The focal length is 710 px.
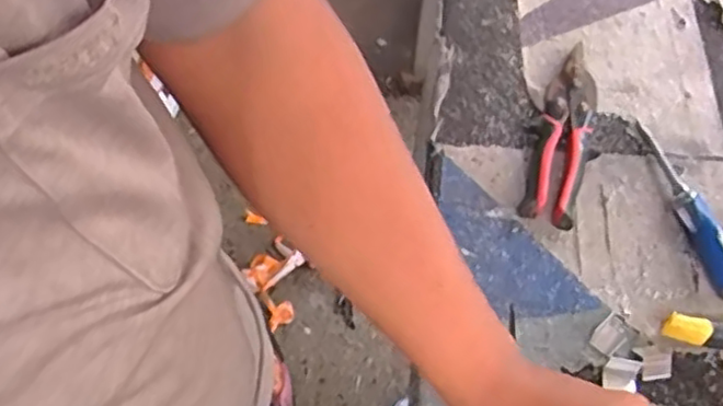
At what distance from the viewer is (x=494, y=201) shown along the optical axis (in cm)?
59.8

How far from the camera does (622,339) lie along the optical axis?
0.52 meters

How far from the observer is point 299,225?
1.186ft

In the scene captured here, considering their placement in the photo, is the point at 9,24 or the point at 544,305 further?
the point at 544,305

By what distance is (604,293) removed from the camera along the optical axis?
0.55 meters

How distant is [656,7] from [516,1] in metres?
0.16

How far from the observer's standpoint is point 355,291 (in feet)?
1.20

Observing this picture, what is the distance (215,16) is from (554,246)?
0.36m

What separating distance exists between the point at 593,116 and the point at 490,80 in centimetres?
10.5

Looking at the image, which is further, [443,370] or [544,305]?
[544,305]

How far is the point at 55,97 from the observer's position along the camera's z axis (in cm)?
19.6

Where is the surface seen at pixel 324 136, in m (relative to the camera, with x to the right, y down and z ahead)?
(-0.017, -0.031, 0.338)

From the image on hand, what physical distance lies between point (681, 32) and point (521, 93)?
0.22 metres

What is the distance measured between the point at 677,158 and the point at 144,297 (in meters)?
0.54

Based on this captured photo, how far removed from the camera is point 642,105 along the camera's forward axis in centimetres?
69.1

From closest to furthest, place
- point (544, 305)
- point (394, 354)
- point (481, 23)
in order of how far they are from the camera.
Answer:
1. point (544, 305)
2. point (481, 23)
3. point (394, 354)

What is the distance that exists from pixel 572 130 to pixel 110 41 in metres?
0.52

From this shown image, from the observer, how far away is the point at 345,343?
1.39 m

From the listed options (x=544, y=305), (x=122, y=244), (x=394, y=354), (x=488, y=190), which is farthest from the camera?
(x=394, y=354)

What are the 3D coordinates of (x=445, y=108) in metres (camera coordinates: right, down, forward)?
(0.079, -0.087, 0.671)

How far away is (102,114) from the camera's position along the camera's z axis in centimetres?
22.1

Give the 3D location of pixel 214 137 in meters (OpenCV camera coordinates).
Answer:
(-0.073, -0.032, 0.355)
